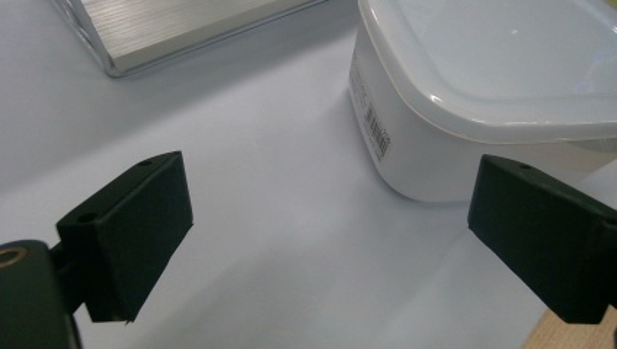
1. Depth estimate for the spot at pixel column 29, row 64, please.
approx. 18.9 centimetres
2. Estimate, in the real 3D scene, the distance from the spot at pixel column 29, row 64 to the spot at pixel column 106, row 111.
approx. 6.6 centimetres
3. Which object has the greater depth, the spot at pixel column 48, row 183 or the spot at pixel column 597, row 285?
the spot at pixel column 48, row 183
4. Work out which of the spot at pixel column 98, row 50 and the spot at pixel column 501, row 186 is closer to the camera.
the spot at pixel column 501, row 186
